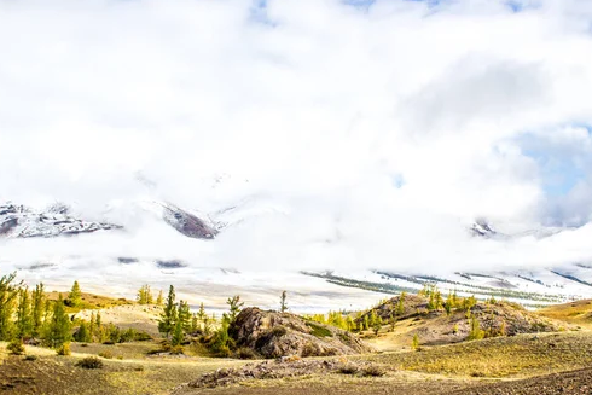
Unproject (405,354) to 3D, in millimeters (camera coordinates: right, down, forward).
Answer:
(11233, 16168, 51387)

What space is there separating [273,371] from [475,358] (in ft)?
73.4

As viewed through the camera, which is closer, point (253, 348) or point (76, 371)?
point (76, 371)

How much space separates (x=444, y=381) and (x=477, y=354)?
1965cm

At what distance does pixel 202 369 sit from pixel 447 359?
24.6 m

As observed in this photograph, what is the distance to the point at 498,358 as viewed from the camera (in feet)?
159

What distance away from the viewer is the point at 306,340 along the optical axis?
77.9 m

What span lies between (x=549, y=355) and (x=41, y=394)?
4427 cm

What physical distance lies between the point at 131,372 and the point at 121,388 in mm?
4262

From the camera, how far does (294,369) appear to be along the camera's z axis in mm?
37672

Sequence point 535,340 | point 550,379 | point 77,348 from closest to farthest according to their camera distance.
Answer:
1. point 550,379
2. point 535,340
3. point 77,348

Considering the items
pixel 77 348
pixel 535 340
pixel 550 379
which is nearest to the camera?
pixel 550 379

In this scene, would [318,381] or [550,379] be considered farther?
[318,381]

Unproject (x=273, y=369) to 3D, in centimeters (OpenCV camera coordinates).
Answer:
(-168, 1296, 3770)

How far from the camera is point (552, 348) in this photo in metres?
49.3

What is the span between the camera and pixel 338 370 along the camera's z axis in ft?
121

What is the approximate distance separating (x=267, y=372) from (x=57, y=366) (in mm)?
18818

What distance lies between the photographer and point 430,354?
4983 centimetres

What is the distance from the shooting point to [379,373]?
1368 inches

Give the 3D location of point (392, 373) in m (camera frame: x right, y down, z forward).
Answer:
(6.68, 12.30, 34.78)

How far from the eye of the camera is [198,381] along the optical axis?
119 ft

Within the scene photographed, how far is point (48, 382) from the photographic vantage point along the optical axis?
1545 inches

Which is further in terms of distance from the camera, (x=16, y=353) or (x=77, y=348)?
(x=77, y=348)
